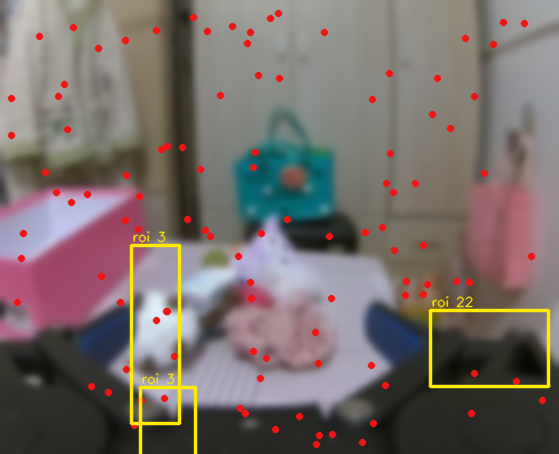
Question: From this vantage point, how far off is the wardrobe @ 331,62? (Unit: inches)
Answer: The depth is 42.4 inches.

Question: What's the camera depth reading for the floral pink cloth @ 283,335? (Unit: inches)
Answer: The floral pink cloth @ 283,335 sits about 12.4 inches away.

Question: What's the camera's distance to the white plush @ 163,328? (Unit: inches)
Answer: Around 11.5 inches.

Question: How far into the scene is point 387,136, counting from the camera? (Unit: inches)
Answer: That's 44.8 inches.

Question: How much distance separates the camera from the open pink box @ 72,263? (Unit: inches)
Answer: It's 14.1 inches away.

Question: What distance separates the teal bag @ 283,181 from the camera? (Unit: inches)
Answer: Depth: 40.1 inches.

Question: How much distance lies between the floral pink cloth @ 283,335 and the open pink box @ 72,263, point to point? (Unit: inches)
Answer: Around 9.9 inches.

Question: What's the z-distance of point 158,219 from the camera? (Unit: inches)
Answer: I'd estimate 55.9 inches.

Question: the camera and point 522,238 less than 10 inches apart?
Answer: No.

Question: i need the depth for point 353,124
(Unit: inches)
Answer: 44.8 inches or so.

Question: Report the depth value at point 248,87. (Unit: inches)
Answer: Roughly 44.2 inches.

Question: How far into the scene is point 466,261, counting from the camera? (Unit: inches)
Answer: Approximately 44.9 inches.

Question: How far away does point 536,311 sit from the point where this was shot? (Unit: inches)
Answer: Its depth is about 27.5 inches.

